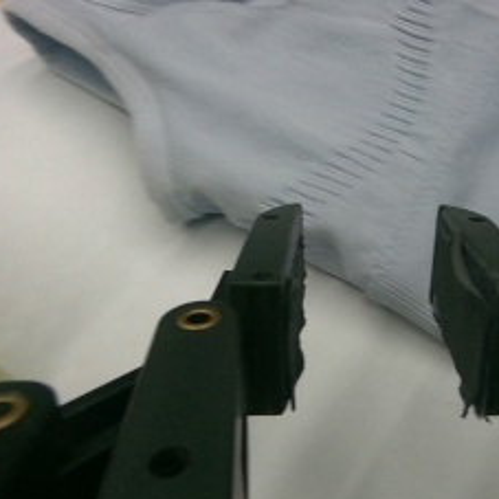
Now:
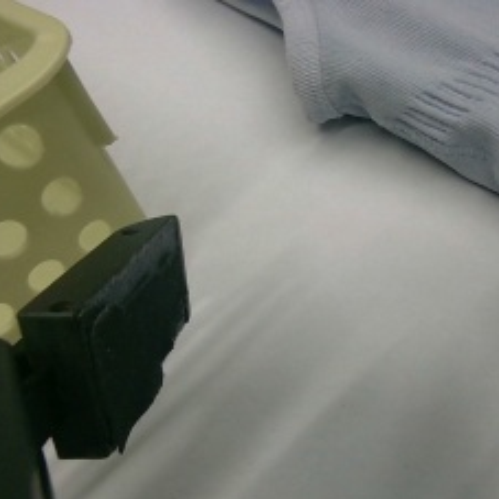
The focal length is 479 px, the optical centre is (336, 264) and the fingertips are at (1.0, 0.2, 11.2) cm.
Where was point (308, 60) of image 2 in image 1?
[159, 168]
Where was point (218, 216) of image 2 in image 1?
[84, 331]
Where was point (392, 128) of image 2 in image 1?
[248, 227]
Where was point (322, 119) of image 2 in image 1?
[181, 221]
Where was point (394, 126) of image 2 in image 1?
[249, 226]
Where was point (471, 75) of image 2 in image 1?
[316, 176]
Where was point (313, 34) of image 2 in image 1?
[162, 141]
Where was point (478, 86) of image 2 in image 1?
[321, 188]
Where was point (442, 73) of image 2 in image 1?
[288, 176]
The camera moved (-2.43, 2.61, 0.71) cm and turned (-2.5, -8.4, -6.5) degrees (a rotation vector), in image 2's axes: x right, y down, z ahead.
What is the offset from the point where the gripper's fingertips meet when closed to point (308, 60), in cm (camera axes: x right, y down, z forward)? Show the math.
Same point in image 1: (159, 168)
Lens distortion: small
Without the rotation = (159, 168) rotated by (2.5, 8.4, 6.5) degrees = (246, 135)
Disparity in y = 135 - 60 = 75 px
Pixels from centre = 135 - 264 = -129 px
Depth = (focal length * move down - pixels from centre * move ahead) / disparity = (479 * 2.61 - (-129) * 0.71) / 75 = (1250.19 - (-91.59)) / 75 = 1341.78 / 75 = 17.9 cm
Right of the camera = (x - centre x) * depth / focal length = (308 - 336) * 17.9 / 479 = -1.0 cm
Down from the camera = (y - centre y) * depth / focal length = (60 - 264) * 17.9 / 479 = -7.6 cm
From the fingertips = (right, down, depth) - fingertips = (-1.0, -7.6, 17.9) - (1.0, 0.2, 11.2) = (-2.0, -7.8, 6.7) cm
Would closing now pinch that exact spot? no
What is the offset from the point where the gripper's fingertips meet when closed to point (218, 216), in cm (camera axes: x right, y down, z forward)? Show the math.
Same point in image 1: (84, 331)
Lens distortion: small
Without the rotation = (84, 331) rotated by (2.5, 8.4, 6.5) degrees = (164, 283)
Disparity in y = 283 - 216 = 67 px
Pixels from centre = 283 - 264 = 19 px
Depth = (focal length * move down - pixels from centre * move ahead) / disparity = (479 * 2.61 - 19 * 0.71) / 67 = (1250.19 - 13.49) / 67 = 1236.7 / 67 = 18.5 cm
Right of the camera = (x - centre x) * depth / focal length = (218 - 336) * 18.5 / 479 = -4.6 cm
Down from the camera = (y - centre y) * depth / focal length = (216 - 264) * 18.5 / 479 = -1.9 cm
From the fingertips = (right, down, depth) - fingertips = (-4.6, -1.9, 18.5) - (1.0, 0.2, 11.2) = (-5.6, -2.1, 7.3) cm
Would closing now pinch that exact spot? no
